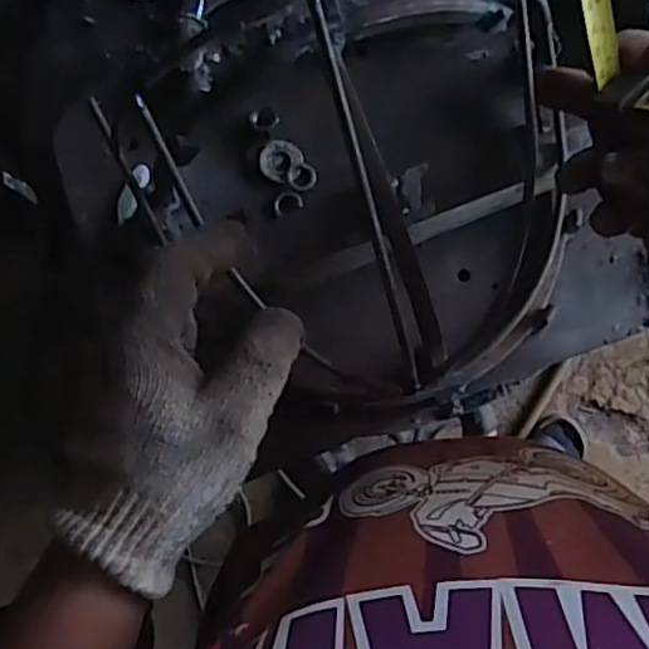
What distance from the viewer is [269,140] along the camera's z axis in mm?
469

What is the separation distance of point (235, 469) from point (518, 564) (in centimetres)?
11.6

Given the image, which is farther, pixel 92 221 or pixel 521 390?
pixel 521 390

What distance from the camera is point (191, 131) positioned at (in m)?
0.47

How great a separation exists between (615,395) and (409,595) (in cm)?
111.8

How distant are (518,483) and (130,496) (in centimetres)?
15.8

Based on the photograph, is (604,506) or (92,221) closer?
(604,506)

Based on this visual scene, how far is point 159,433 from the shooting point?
28.4cm

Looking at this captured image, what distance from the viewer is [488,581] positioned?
0.802 ft

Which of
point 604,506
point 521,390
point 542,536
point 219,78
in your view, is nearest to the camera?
point 542,536

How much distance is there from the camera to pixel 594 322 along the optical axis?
43.8cm

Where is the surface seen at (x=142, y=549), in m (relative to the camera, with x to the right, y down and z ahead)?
(-0.072, 0.089, 0.285)

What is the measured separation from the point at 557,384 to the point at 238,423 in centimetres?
106.2

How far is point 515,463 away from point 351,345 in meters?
0.14

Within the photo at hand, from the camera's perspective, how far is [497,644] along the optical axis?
0.22m

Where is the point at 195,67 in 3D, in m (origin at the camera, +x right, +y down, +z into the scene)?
(-0.081, -0.162, 0.462)

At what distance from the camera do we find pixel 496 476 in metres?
0.31

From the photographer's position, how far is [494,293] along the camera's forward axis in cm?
44.4

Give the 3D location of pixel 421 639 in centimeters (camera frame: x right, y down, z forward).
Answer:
(3.1, 10.0, 22.6)

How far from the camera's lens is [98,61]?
20.17 inches

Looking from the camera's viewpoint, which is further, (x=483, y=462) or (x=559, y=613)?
(x=483, y=462)

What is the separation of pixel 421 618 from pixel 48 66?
460 millimetres

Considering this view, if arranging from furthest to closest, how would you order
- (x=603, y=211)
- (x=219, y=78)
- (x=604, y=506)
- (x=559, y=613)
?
(x=219, y=78) → (x=603, y=211) → (x=604, y=506) → (x=559, y=613)
